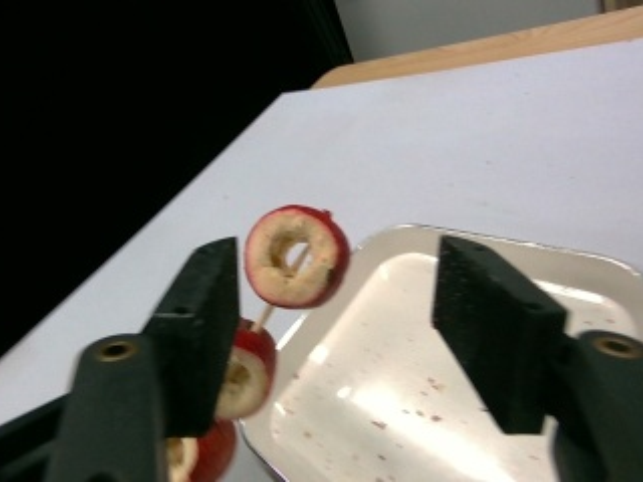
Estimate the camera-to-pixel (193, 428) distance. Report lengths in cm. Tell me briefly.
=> Around 7.5 cm.
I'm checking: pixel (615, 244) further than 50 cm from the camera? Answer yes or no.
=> no
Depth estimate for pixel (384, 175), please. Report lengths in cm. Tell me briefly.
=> About 34.7 cm.
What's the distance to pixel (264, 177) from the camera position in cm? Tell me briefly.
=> About 45.2 cm.
